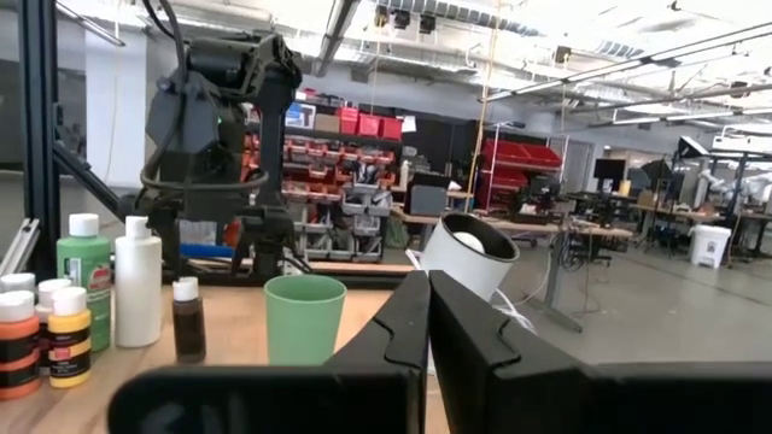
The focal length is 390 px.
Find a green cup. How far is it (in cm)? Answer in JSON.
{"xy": [302, 318], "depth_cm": 38.3}
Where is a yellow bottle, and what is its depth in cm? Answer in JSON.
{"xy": [68, 320], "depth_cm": 39.3}
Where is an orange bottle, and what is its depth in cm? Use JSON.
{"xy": [17, 312], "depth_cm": 37.2}
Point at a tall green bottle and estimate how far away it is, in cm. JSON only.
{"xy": [85, 247], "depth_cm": 44.3}
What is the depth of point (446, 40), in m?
4.326
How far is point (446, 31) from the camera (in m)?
4.312
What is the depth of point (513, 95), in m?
5.042
